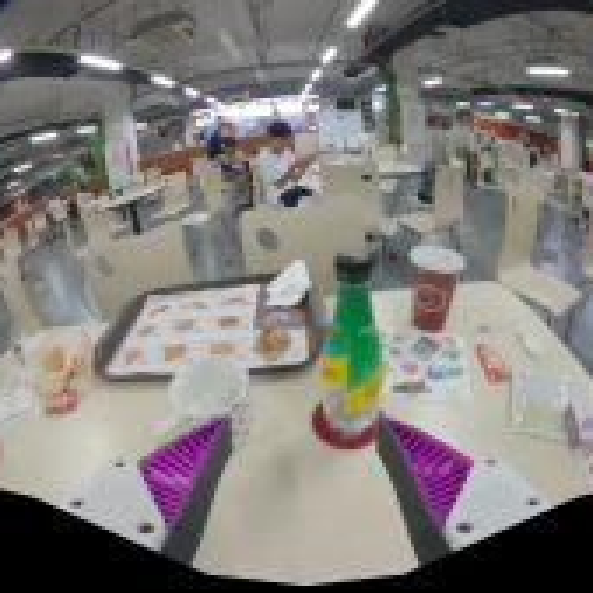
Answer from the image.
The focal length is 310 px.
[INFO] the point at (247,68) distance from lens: 221.5 inches.
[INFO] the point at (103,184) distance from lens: 224.1 inches.
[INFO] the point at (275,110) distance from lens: 261.3 inches.
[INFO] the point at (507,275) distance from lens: 47.6 inches.
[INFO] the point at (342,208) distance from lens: 32.3 inches.
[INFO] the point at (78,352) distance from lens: 17.4 inches.
